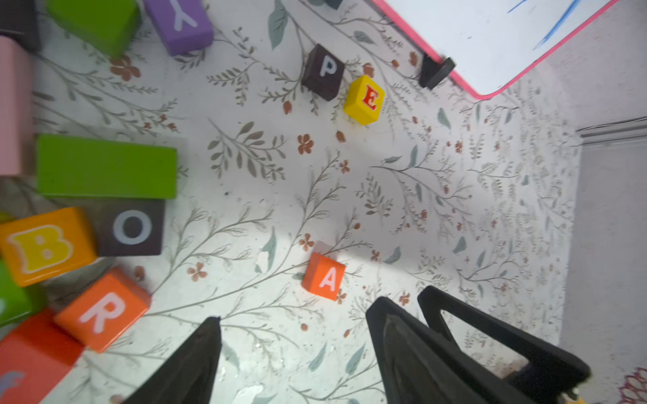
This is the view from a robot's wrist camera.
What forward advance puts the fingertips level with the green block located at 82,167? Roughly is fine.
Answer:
Approx. 5 centimeters
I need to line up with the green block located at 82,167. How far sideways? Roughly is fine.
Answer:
12 centimeters to the left
